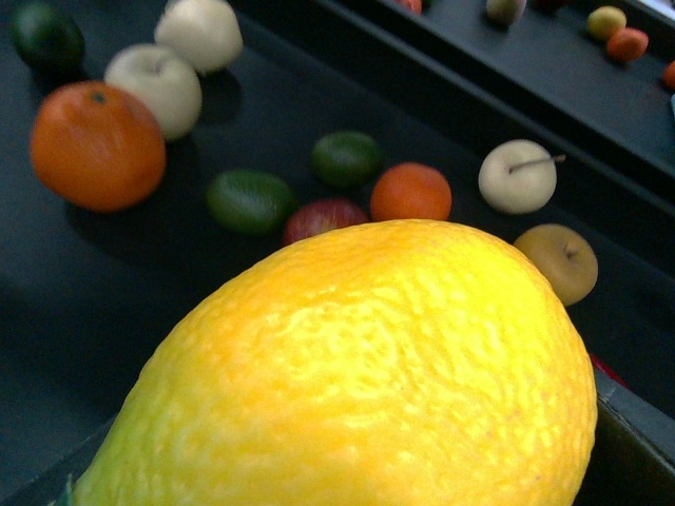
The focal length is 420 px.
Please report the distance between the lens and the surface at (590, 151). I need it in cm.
55.6cm
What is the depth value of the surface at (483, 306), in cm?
6.4cm
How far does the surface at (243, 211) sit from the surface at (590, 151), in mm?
476mm
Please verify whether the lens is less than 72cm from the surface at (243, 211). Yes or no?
yes
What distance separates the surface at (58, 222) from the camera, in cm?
33.0cm
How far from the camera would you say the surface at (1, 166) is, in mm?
341mm
